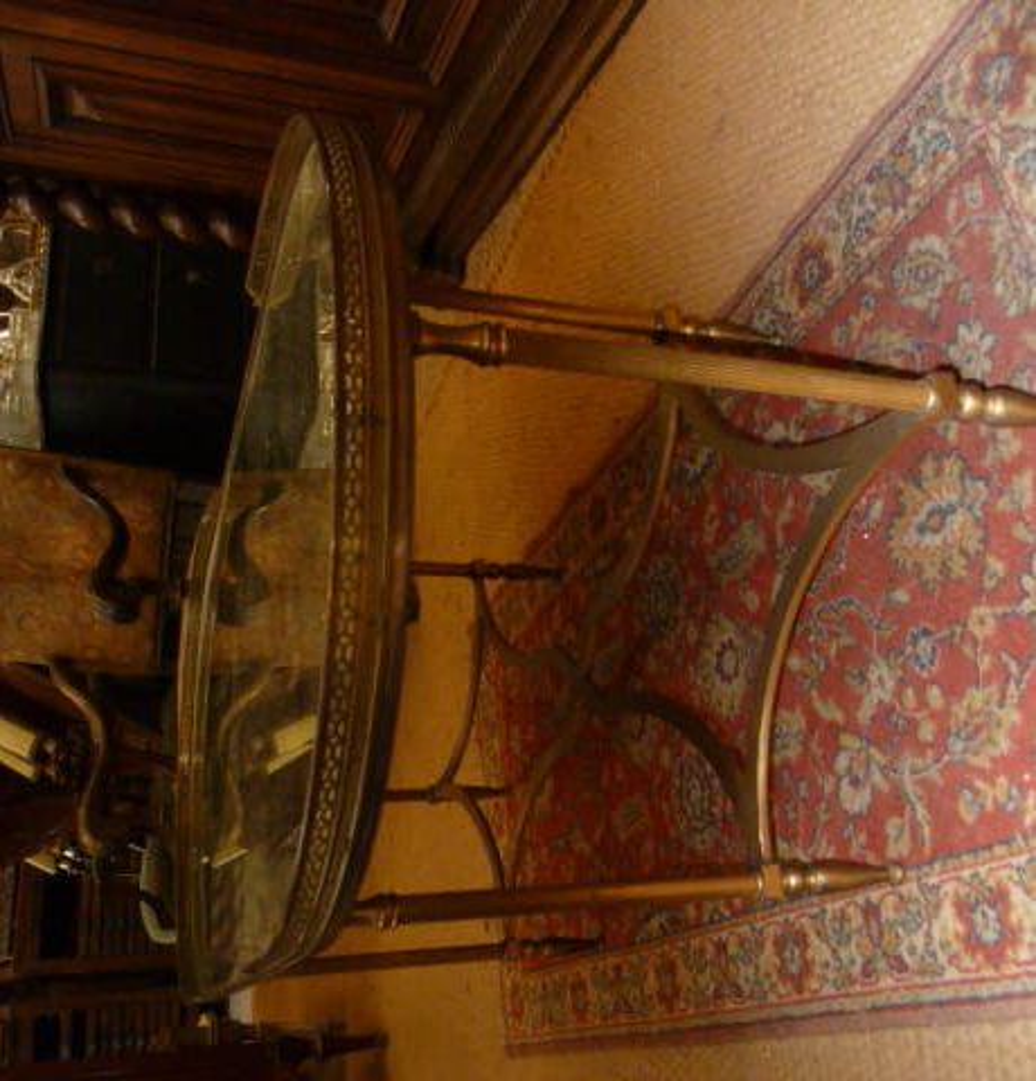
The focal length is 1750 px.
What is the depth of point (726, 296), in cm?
167.2
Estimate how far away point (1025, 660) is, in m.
1.277
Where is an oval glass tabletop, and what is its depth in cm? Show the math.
Position in the image: (298, 577)
Edges: (244, 983), (345, 124)
Size in pixels = √((345 - 244)² + (983 - 124)²) = 865 px
Actual size ≈ 62.1 cm
Distance from the camera = focal length · actual size / size in pixels = 1750 · 62.1 / 865 = 125.6 cm
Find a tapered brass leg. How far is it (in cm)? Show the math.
Position in the image: (622, 892)
Edges: (352, 910), (901, 874)
Size in pixels = √((901 - 352)² + (910 - 874)²) = 550 px
Actual size ≈ 45.2 cm
Distance from the camera = focal length · actual size / size in pixels = 1750 · 45.2 / 550 = 143.8 cm
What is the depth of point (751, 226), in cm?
163.6
